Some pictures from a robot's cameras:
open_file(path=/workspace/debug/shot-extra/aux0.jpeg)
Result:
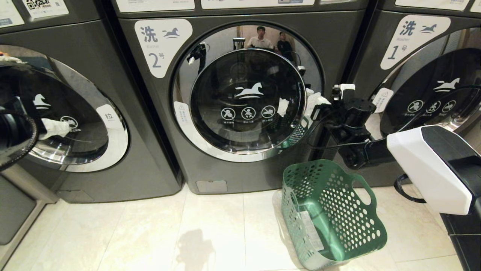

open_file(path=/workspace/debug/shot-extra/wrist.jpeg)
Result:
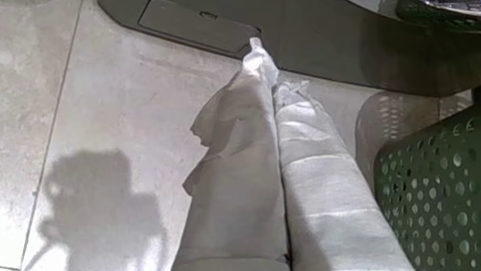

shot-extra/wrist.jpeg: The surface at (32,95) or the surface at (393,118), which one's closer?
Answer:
The surface at (32,95).
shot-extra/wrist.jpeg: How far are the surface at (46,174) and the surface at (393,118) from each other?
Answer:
About 24.2 in.
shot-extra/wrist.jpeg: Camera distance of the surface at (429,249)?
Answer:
About 33.5 in.
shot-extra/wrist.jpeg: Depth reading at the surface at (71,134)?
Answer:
About 34.2 in.
